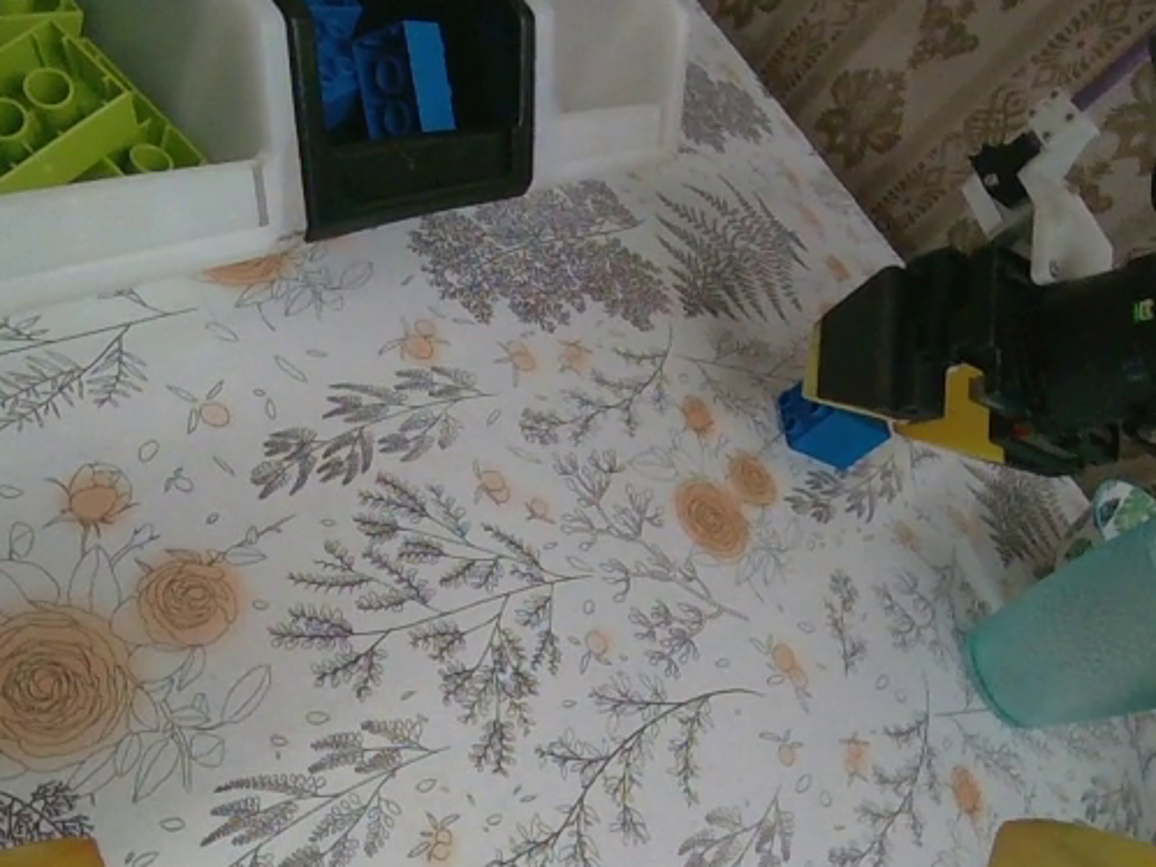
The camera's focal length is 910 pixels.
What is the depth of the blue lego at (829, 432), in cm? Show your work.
Physical span ≈ 4.9 cm
Endpoints: (778, 410), (872, 451)
Apparent span = √((872 - 778)² + (451 - 410)²) = 103 px
Distance = focal length · physical span / apparent span = 910 · 4.9 / 103 = 43.3 cm
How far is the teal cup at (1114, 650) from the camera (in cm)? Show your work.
Physical span ≈ 6.9 cm
Endpoints: (1070, 561), (1145, 710)
Apparent span = √((1145 - 1070)² + (710 - 561)²) = 167 px
Distance = focal length · physical span / apparent span = 910 · 6.9 / 167 = 37.6 cm
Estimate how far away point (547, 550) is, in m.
0.33
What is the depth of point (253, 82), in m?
0.27
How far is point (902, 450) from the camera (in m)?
0.50
